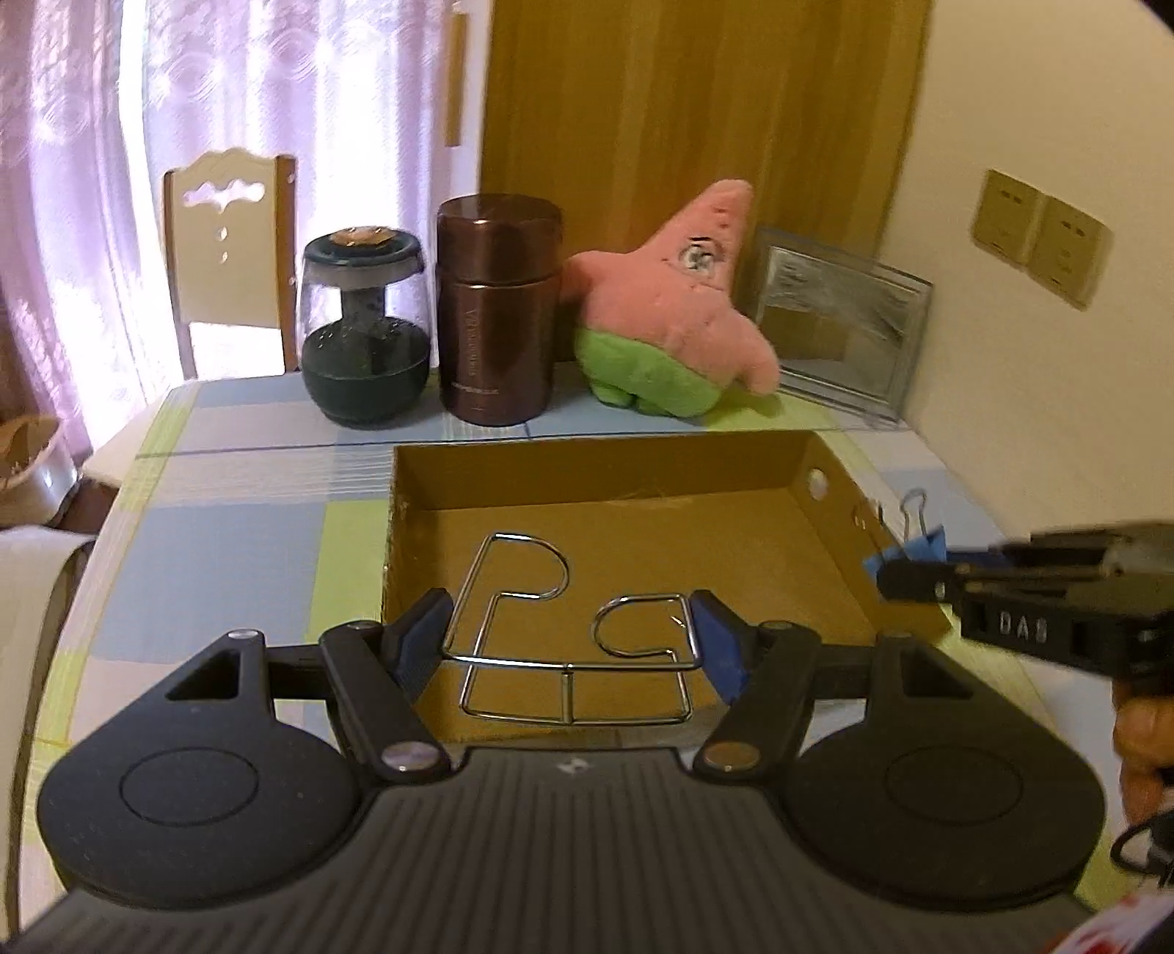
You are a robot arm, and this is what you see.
Determine the physical width of the brown flask at pixel [499, 263]. (in centimetres) Answer: approximately 10.2 centimetres
